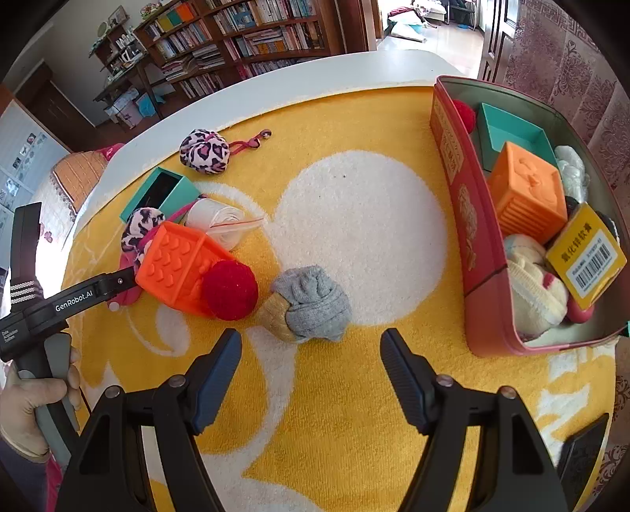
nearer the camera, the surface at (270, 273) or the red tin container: The red tin container.
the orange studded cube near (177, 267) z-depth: 142 mm.
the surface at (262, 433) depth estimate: 136 mm.
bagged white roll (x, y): (216, 220)
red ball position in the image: (230, 289)
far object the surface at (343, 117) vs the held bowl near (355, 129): No held bowl in this image.
